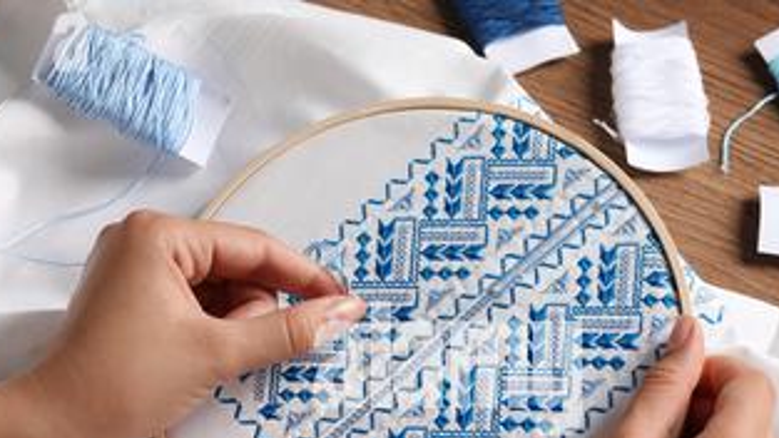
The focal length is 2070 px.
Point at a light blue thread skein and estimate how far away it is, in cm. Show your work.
Pixel: (125, 85)
Endpoints: (55, 48), (192, 123)
Span in pixels = sqrt((192 - 55)^2 + (123 - 48)^2) = 156 px
Actual span: about 6.4 cm
Distance = focal length * actual span / span in pixels = 2070 * 6.4 / 156 = 84.9 cm
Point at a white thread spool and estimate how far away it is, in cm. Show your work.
Pixel: (660, 98)
Endpoints: (648, 31), (675, 170)
Span in pixels = sqrt((675 - 648)^2 + (170 - 31)^2) = 142 px
Actual span: about 6.1 cm
Distance = focal length * actual span / span in pixels = 2070 * 6.1 / 142 = 88.9 cm
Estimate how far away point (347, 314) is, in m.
0.805
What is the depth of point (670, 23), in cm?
90.6
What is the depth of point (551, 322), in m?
0.808
